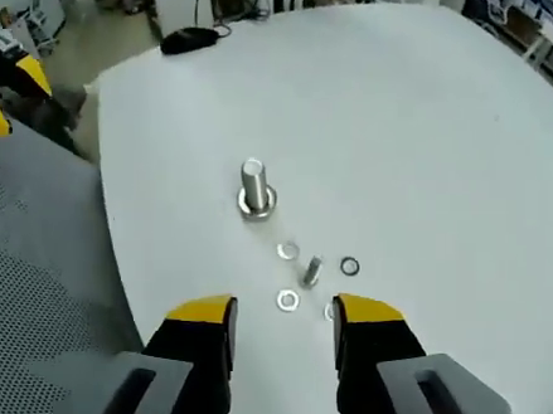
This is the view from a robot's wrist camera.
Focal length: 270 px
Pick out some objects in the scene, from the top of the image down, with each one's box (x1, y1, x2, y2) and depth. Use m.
1. black computer mouse: [160, 26, 219, 55]; 0.431 m
2. large silver bolt: [238, 159, 277, 220]; 0.226 m
3. small metal washer: [277, 242, 300, 260]; 0.234 m
4. small metal washer: [340, 257, 360, 277]; 0.226 m
5. large silver bolt: [301, 257, 322, 288]; 0.190 m
6. small metal washer: [276, 289, 300, 312]; 0.209 m

